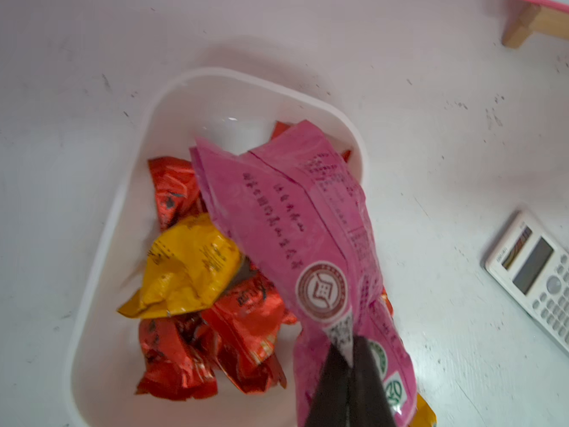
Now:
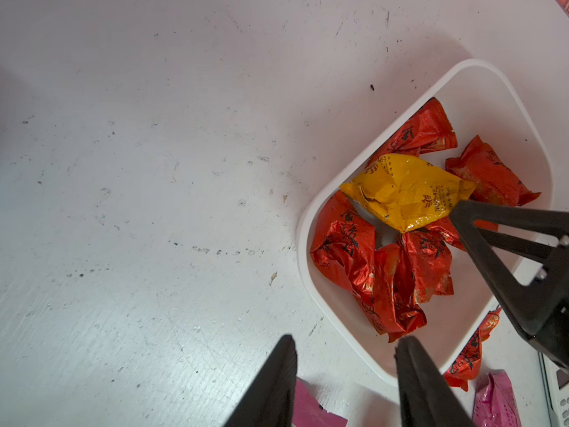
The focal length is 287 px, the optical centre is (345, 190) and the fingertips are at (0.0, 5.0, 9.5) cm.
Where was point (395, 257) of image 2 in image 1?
[215, 333]
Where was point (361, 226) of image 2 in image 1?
[162, 330]
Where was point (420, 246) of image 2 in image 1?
[239, 303]
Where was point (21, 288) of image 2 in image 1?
out of view
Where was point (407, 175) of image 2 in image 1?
[184, 247]
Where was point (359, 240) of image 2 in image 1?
[163, 347]
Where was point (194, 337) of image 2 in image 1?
out of view
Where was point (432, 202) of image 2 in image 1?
[210, 264]
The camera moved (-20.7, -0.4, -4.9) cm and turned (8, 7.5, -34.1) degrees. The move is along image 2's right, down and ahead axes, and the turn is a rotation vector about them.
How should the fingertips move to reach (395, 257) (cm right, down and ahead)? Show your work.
Match in image 1: (215, 333)
Lens distortion: small
Without the rotation = (215, 333) rotated by (-8, -7.5, 34.1) degrees = (76, 272)
Disparity in x = 76 - 395 = -319 px
Pixels from centre = 76 - 345 = -269 px
Depth = (focal length · move right - pixels from centre · move ahead) / disparity = (287 · (-20.7) - (-269) · (-4.9)) / (-319) = (-5940.9 - 1318.1) / (-319) = -7259 / (-319) = 22.8 cm
Right of the camera ≈ 4.0 cm
Down from the camera ≈ 4.9 cm
Offset = (right, down, depth) - fingertips = (4.0, 4.9, 22.8) - (0.0, 5.0, 9.5) = (4.0, -0.1, 13.3) cm
Is that point where the fingertips would close? no
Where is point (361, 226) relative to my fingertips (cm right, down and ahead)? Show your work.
Match in image 1: (162, 330)
Lens distortion: small
Without the rotation = (162, 330) rotated by (-8, -7.5, 34.1) degrees = (22, 235)
Disparity in x = 22 - 361 = -339 px
Pixels from centre = 22 - 345 = -323 px
Depth = (focal length · move right - pixels from centre · move ahead) / disparity = (287 · (-20.7) - (-323) · (-4.9)) / (-339) = (-5940.9 - 1582.7) / (-339) = -7523.6 / (-339) = 22.2 cm
Right of the camera ≈ 1.3 cm
Down from the camera ≈ 2.6 cm
Offset = (right, down, depth) - fingertips = (1.3, 2.6, 22.2) - (0.0, 5.0, 9.5) = (1.3, -2.4, 12.7) cm
Is that point where the fingertips would close? no
